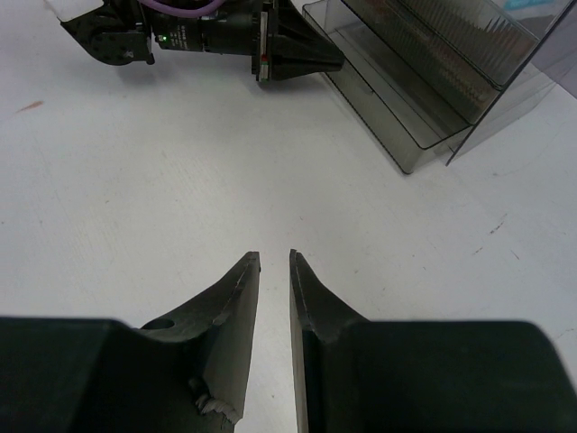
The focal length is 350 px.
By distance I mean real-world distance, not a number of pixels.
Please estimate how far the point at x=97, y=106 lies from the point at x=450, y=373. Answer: 486 millimetres
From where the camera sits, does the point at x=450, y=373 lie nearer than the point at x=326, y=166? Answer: Yes
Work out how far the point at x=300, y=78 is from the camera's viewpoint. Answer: 453 millimetres
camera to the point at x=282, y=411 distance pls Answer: 292 millimetres
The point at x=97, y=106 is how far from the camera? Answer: 422 millimetres
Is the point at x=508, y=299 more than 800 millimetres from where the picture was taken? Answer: No
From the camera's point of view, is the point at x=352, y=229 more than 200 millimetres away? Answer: Yes
